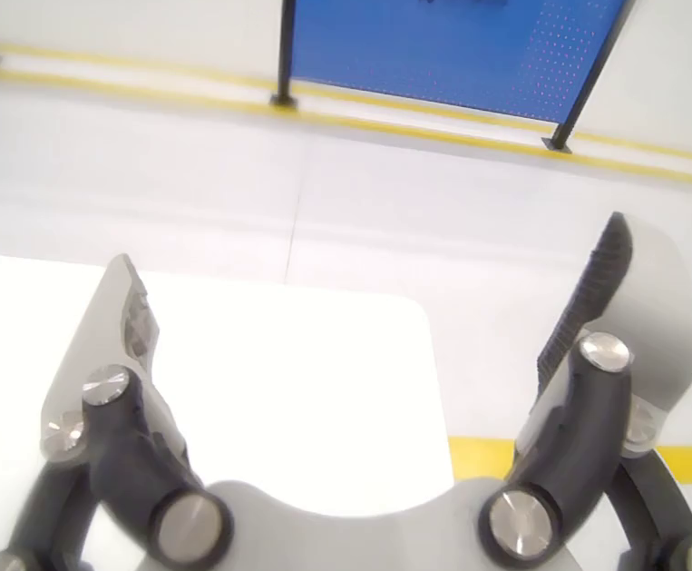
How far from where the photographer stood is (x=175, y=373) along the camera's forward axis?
0.41 meters

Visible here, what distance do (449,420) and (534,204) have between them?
1060 mm

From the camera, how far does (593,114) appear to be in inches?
82.69

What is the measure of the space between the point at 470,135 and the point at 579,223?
682 mm

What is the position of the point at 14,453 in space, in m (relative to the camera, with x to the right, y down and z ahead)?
(-0.257, 0.130, 0.353)

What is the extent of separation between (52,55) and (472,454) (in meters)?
2.48

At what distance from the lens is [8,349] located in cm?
40.7

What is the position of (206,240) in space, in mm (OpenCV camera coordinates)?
(-451, -142, 1405)

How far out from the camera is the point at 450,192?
172.1 centimetres

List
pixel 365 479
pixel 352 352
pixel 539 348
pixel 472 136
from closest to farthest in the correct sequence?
1. pixel 365 479
2. pixel 352 352
3. pixel 539 348
4. pixel 472 136

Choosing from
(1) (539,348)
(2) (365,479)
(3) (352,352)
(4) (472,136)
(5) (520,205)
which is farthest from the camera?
(4) (472,136)

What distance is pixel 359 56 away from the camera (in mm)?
1919

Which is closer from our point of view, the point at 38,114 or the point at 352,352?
the point at 352,352

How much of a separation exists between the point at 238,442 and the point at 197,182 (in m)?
1.38

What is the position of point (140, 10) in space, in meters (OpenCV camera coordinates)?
(-0.933, -1.219, 1.833)

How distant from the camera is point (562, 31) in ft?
5.90

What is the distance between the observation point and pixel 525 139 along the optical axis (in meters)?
2.11

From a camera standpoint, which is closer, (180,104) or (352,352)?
(352,352)

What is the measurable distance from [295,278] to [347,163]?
0.66m

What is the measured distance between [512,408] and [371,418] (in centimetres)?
86.7

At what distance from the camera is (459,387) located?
45.91 inches

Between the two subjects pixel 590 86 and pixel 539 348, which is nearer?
pixel 539 348

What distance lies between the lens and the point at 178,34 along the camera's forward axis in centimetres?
190.1
